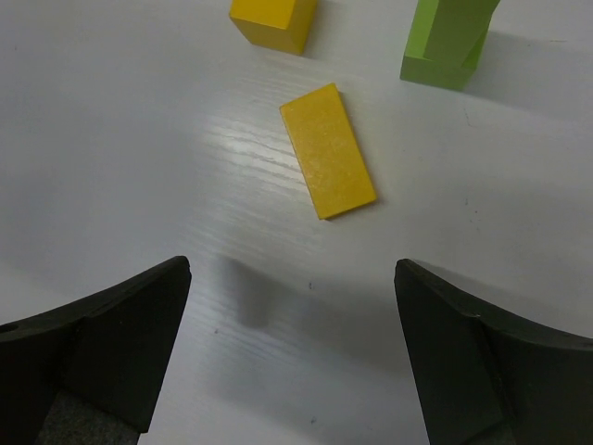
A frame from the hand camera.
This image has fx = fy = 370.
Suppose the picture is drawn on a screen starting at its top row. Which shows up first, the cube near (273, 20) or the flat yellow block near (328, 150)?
The cube
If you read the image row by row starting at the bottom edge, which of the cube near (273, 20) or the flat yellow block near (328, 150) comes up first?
The flat yellow block
